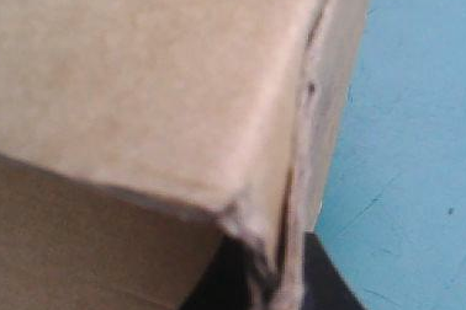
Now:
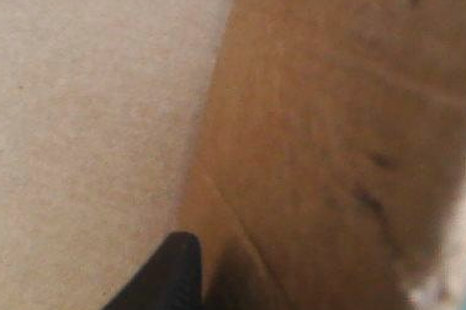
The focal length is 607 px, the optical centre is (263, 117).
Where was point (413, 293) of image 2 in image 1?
moved
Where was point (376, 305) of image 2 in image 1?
on the gripper
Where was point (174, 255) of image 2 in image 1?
on the gripper
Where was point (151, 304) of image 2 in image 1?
on the gripper
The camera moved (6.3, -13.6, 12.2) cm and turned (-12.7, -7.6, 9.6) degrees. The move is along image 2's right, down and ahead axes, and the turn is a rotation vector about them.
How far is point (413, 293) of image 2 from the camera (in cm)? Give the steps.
Same point in image 1: it moved, so can't triangulate
Estimated depth ~ 7.0 cm
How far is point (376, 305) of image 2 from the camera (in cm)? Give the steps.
Same point in image 1: it moves with the camera, so can't triangulate
Estimated depth ~ 7.4 cm
